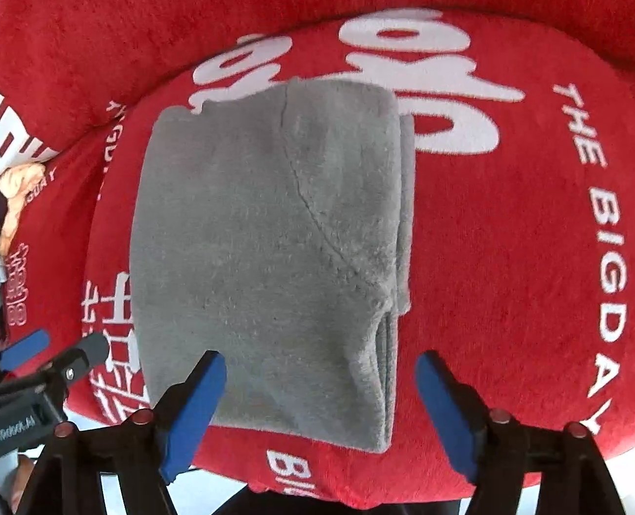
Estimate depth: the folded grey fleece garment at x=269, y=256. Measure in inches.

6.8

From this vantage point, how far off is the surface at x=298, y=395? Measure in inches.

6.4

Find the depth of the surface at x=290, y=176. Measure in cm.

17.4

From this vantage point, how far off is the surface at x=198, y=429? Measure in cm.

8.2

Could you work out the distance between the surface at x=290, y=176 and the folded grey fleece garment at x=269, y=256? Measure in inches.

1.9

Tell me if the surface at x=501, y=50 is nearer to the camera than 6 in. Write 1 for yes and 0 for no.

0

